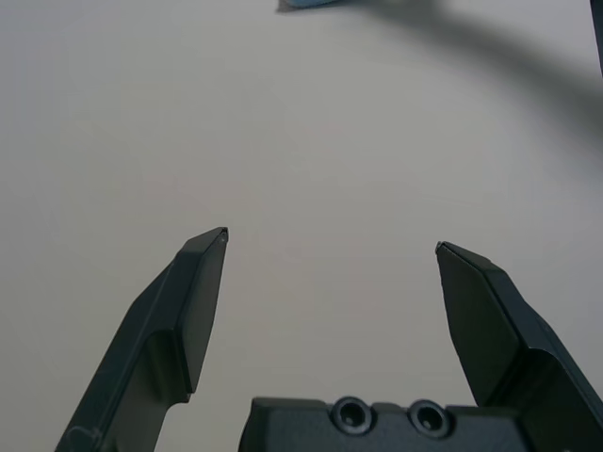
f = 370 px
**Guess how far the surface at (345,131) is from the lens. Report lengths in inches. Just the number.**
12.3

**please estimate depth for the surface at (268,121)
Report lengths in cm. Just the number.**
32.8

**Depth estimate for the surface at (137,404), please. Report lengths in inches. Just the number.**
2.8

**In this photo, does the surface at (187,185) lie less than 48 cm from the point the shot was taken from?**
Yes.

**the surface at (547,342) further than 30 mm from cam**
Yes.

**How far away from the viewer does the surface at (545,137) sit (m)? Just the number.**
0.294

